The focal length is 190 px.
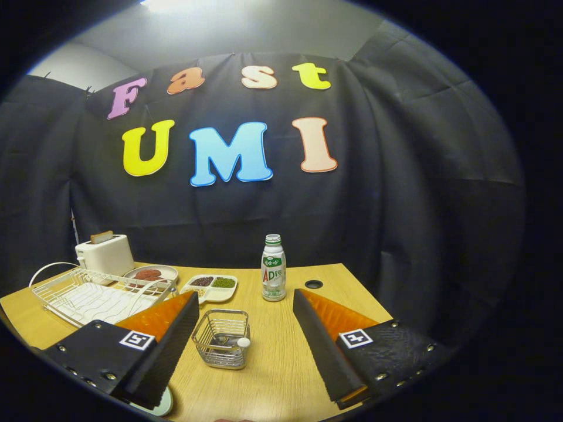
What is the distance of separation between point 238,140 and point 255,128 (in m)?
0.10

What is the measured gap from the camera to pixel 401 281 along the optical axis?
634mm

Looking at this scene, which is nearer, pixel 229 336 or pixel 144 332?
pixel 144 332

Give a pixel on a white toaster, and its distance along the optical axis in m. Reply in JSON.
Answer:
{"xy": [105, 254], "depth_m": 0.409}

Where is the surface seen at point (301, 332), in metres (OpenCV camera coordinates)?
(0.054, 0.279, 0.318)

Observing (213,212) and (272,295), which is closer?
(272,295)

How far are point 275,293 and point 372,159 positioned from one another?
28.62 inches

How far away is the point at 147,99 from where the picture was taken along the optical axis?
2.207ft

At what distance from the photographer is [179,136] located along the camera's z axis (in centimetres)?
71.9

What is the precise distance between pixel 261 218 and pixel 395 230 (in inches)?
22.52

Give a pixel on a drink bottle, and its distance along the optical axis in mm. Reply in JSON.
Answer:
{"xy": [272, 268], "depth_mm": 434}

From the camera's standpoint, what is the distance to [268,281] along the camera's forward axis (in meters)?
0.44

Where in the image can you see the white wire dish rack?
[94,295]

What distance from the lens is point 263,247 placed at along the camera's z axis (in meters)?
0.79

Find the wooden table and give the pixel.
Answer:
(272,374)

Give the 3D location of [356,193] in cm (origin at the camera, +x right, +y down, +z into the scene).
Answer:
(33.4, -8.8, 80.1)

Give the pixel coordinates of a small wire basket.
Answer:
(221, 338)

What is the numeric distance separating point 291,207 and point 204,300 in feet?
1.72

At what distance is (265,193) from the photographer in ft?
2.55

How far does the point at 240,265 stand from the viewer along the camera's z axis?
30.88 inches

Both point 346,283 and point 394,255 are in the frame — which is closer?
point 346,283

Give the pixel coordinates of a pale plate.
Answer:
(163, 405)

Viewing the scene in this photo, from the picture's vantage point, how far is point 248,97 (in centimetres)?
74.5
